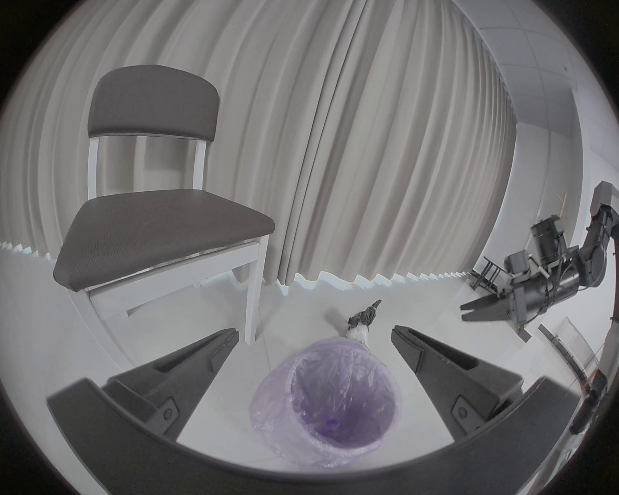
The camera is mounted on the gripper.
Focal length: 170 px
between the surface at (371, 116) and the surface at (411, 161) which is further from camera
Options: the surface at (371, 116) | the surface at (411, 161)
Answer:
the surface at (411, 161)
From where the camera sits, does the surface at (398, 218) lie nearer than the surface at (199, 127)?
Options: Yes | No
Answer:
No
farther from camera: the surface at (367, 261) or the surface at (321, 309)?
Options: the surface at (367, 261) | the surface at (321, 309)
Answer:
the surface at (367, 261)
How far away from the viewer does the surface at (201, 316) sit?
Options: 30.2 cm | 16.8 cm | 54.2 cm | 97.5 cm
Answer:
54.2 cm
How far off is the surface at (411, 161) from the surface at (367, 261)?
Options: 130.8 cm | 32.8 cm | 65.5 cm
Answer:
65.5 cm
In the actual world, the surface at (371, 116) is how far from the surface at (321, 309)?
Options: 12.8 cm | 24.8 cm | 93.6 cm | 48.2 cm
Answer:
93.6 cm
